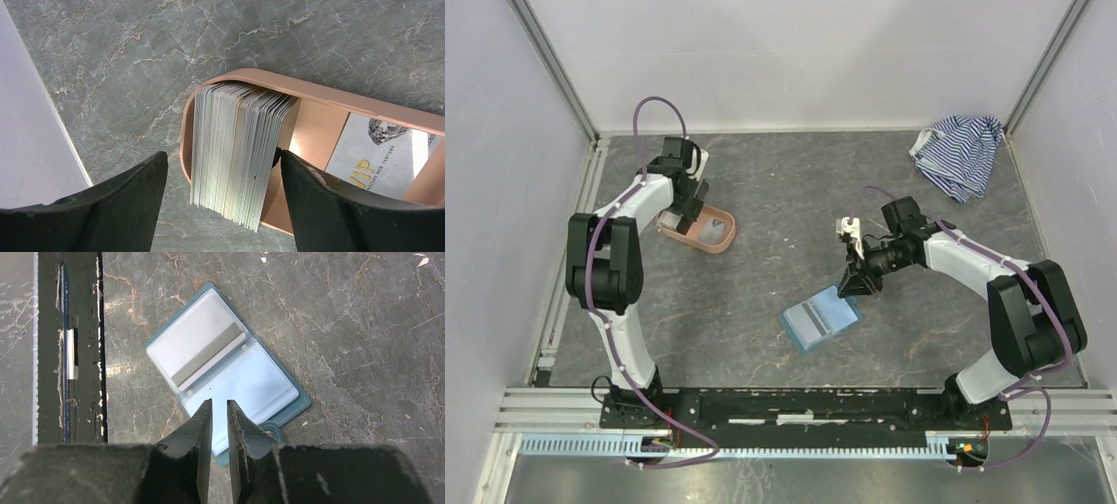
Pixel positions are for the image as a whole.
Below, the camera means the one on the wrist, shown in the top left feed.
Query: Which of the loose card at (377, 154) or the pink tray at (315, 96) is nearest the gripper's fingertips?
A. the pink tray B. the loose card
Result: A
